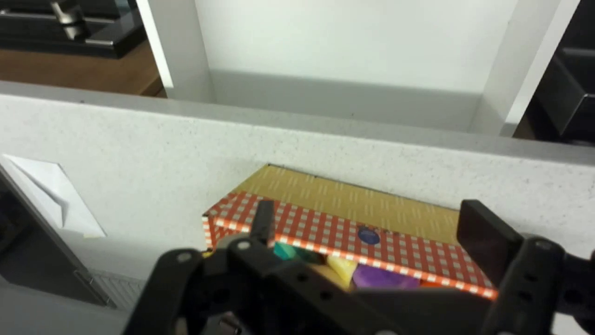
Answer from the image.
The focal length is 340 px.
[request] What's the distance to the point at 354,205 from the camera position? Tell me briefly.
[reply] 0.319 m.
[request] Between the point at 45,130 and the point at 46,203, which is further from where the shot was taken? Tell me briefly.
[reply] The point at 46,203.
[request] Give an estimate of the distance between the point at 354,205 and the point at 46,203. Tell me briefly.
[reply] That's roughly 0.506 m.
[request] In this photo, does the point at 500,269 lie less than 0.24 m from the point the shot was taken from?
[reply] Yes.
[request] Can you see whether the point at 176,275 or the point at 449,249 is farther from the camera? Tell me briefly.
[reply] My answer is the point at 449,249.
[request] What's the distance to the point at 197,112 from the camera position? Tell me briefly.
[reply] It's about 0.359 m away.
